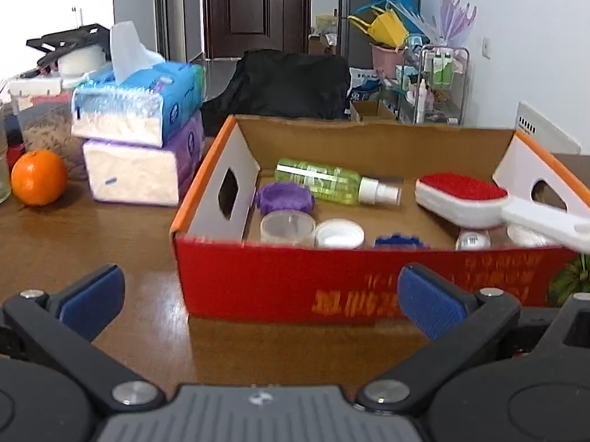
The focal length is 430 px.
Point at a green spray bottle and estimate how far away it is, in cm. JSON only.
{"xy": [333, 181], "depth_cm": 41.8}
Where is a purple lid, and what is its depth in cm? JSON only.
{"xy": [284, 195], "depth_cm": 40.7}
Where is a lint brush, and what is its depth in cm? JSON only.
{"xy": [467, 201], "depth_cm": 32.3}
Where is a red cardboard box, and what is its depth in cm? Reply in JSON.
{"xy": [357, 284], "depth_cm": 25.7}
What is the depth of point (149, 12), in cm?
315.1
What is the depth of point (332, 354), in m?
0.256
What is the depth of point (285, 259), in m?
0.252
